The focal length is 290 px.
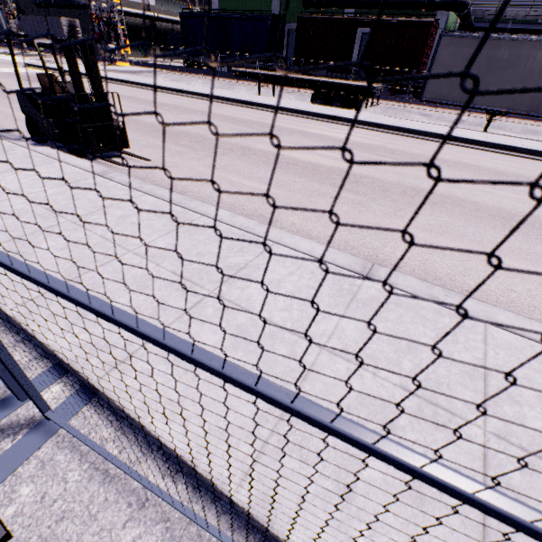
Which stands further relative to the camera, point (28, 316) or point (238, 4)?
point (238, 4)

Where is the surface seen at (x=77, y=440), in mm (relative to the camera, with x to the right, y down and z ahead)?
(-1278, 1120, 1924)

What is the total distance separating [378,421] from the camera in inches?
78.6

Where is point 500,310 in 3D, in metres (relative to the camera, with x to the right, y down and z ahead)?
(2.43, 0.42, 3.00)

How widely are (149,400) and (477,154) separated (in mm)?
12810

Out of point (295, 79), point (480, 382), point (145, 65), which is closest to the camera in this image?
point (480, 382)

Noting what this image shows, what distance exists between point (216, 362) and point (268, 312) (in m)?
2.21

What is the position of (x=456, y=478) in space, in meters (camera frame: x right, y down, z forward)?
(0.30, 0.33, 0.45)

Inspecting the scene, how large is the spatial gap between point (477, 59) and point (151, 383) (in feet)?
60.2

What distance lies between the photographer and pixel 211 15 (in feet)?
93.5

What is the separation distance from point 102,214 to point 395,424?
4350 millimetres

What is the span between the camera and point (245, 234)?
3968 millimetres

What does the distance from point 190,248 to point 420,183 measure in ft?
20.5

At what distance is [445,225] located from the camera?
17.3 ft

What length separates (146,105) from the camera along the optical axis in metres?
13.4

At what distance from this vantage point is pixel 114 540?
1.54m

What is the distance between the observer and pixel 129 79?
19.6m

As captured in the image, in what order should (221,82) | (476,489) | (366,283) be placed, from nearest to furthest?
(476,489)
(366,283)
(221,82)

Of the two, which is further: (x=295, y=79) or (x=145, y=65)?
(x=145, y=65)

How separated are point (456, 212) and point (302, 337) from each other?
5.12 meters

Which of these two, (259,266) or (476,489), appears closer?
(476,489)

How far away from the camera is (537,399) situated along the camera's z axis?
2213 millimetres

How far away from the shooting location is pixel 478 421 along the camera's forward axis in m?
2.04
